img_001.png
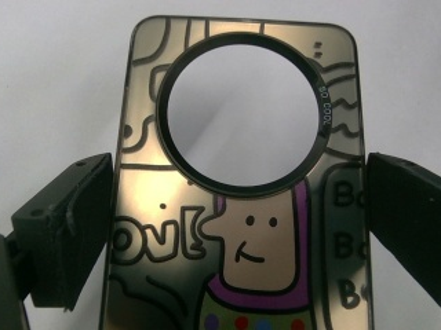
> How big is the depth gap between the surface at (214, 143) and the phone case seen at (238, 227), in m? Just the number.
0.06
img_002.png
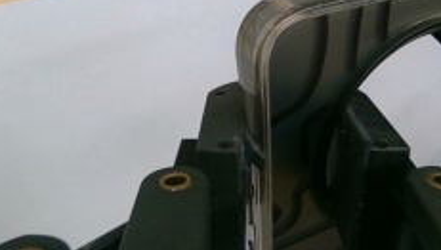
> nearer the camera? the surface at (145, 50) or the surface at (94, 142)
surface at (94, 142)
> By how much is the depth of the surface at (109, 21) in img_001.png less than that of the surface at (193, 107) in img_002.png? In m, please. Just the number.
0.19
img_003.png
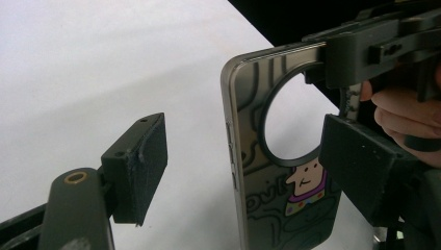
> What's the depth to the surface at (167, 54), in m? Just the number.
0.30
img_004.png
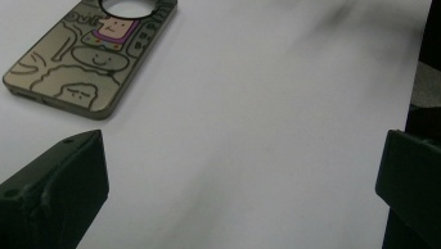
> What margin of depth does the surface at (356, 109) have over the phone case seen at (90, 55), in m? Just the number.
0.03
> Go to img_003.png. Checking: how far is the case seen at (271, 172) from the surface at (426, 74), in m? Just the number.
0.11
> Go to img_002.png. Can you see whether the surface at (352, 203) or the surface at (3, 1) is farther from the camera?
surface at (3, 1)
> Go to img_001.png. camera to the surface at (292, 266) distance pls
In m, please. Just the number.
0.08
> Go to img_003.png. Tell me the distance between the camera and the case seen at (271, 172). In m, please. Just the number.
0.12
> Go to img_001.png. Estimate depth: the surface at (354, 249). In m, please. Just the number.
0.08
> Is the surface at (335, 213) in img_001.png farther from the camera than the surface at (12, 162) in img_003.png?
no
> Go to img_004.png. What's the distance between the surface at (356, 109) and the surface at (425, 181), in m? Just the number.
0.19
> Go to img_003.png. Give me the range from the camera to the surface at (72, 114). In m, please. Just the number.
0.20
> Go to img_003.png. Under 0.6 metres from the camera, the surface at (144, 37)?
yes
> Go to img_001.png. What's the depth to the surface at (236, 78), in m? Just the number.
0.16
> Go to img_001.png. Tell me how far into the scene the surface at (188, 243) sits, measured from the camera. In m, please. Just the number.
0.08
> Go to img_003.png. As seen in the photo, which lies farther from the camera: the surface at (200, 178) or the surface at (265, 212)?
surface at (200, 178)
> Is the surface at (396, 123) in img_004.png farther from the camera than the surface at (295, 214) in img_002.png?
yes
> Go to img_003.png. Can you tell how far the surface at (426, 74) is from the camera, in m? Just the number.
0.13
